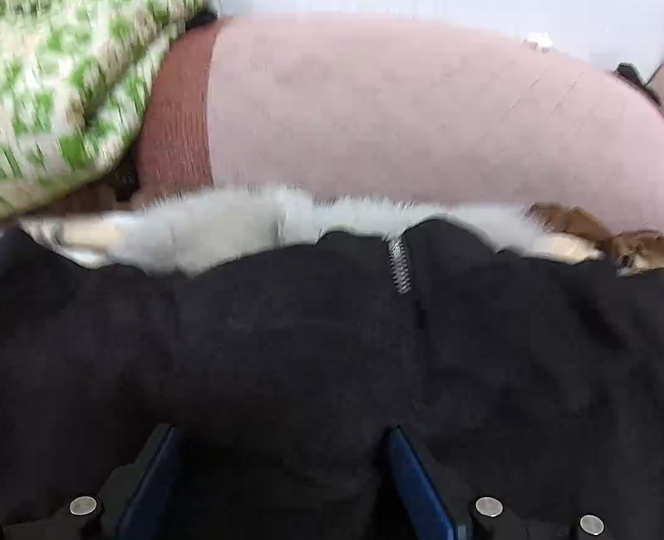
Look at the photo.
what is distance between the surface at (447, 154) and the surface at (174, 73)
Report lengths in m.
~0.275 metres
Depth estimate for the surface at (202, 18), please. Report lengths in m.
~0.401 metres
How much distance lies between the surface at (117, 37) and the surface at (566, 511), point to point? Report lengths in m.
~0.421 metres
Is the surface at (353, 71) less than 0.5 metres from the camera? (Y/N)
Y
From this vantage point, how far off is the surface at (174, 73)? Report lengths in m.
~0.326 metres
Between the surface at (566, 511) and the surface at (117, 37), what's closest to the camera?
the surface at (566, 511)
